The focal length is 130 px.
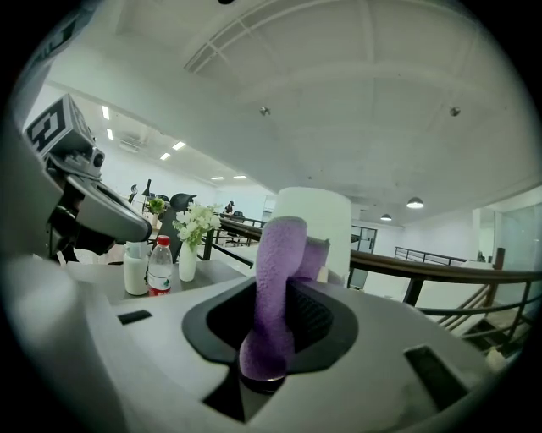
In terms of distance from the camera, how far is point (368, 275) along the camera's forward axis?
5582 millimetres

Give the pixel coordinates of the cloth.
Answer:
[275,287]

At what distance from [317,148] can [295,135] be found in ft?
2.440

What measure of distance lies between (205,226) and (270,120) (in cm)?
319.3

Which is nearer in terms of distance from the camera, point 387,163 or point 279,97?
point 279,97

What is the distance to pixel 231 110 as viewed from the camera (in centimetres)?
219.0

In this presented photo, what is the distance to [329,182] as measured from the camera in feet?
15.944

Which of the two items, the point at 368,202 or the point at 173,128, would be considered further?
the point at 368,202

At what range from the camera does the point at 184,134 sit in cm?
180.5

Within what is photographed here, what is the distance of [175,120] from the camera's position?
1569 millimetres

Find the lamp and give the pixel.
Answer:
(318, 224)

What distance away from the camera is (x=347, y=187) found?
4.838 m

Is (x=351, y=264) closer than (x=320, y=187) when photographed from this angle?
Yes

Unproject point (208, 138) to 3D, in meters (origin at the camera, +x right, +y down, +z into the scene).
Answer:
(-1.279, -1.528, 2.185)

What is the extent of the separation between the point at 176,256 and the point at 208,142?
92.91 inches

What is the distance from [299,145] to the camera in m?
3.323

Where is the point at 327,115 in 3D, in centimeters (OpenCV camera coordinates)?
(116.3, -210.4, 218.9)

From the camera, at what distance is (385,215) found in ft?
14.617

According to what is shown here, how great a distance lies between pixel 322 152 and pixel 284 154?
3.774 ft
